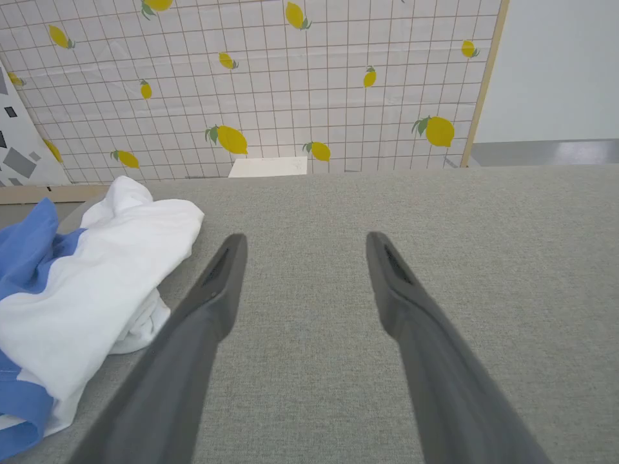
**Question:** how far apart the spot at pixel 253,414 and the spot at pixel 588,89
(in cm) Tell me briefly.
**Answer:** I get 135.4 cm.

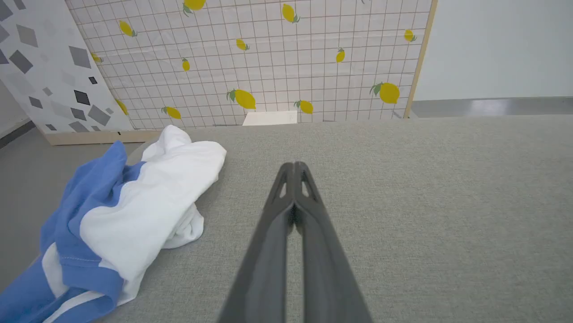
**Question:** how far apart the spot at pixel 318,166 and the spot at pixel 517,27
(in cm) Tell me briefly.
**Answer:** I get 121.5 cm.

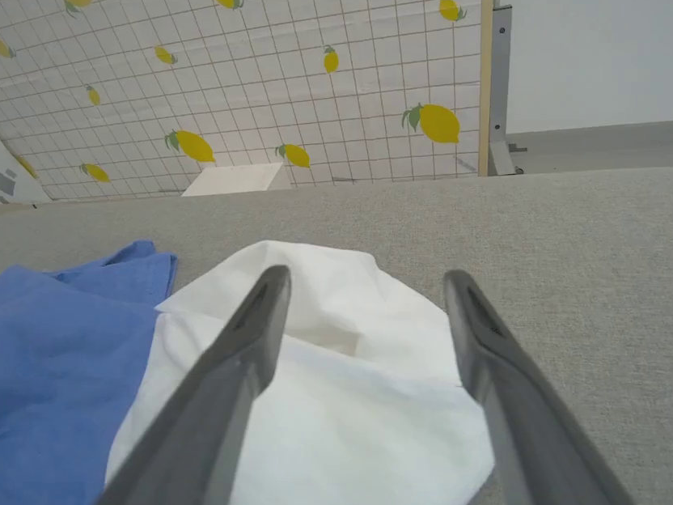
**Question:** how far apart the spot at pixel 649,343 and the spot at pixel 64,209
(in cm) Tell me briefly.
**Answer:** I get 61.0 cm.

